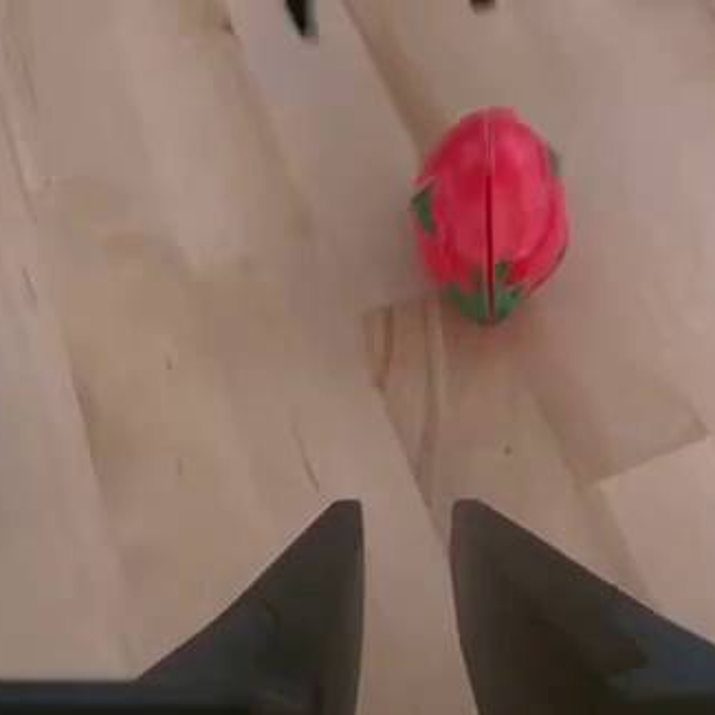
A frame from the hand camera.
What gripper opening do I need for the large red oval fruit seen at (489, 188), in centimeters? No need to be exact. Something like 5 cm.
